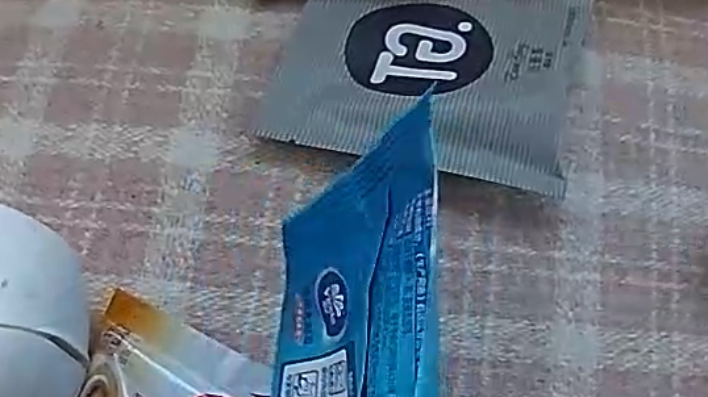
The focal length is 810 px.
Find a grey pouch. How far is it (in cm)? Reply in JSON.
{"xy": [494, 50], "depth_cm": 20.1}
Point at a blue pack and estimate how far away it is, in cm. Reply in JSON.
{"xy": [354, 376], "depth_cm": 13.7}
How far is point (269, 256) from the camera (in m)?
0.182
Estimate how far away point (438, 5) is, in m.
0.210
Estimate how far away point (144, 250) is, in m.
0.179
